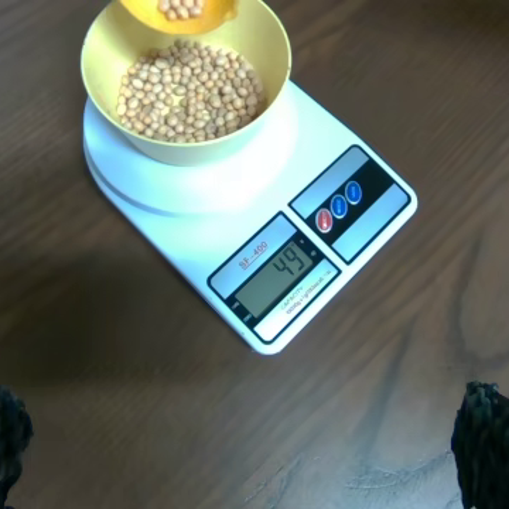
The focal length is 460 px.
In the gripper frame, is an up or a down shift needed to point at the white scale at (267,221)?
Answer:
Go down.
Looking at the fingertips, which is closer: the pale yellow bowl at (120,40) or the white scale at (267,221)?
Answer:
The white scale.
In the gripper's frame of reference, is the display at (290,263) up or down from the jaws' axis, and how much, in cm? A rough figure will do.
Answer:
Move the gripper 6cm down.
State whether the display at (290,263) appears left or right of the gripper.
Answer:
Should be right.
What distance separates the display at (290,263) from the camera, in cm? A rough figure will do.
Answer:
29cm, roughly.
